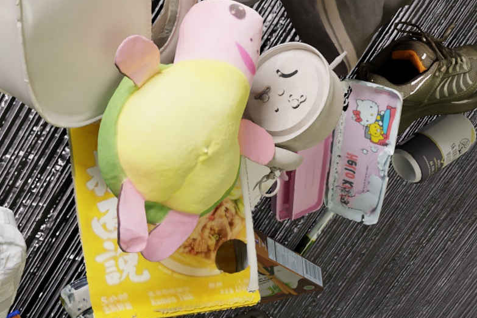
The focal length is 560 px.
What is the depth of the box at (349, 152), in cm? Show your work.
Endpoints: (369, 82), (337, 214)
Real span ≈ 16.6 cm
Span in pixels = √((369 - 337)² + (214 - 82)²) = 136 px
Distance = focal length · real span / span in pixels = 560 · 16.6 / 136 = 68.4 cm
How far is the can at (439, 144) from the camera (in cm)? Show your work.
Endpoints: (396, 172), (471, 121)
Real span ≈ 13.1 cm
Span in pixels = √((471 - 396)² + (172 - 121)²) = 91 px
Distance = focal length · real span / span in pixels = 560 · 13.1 / 91 = 80.6 cm
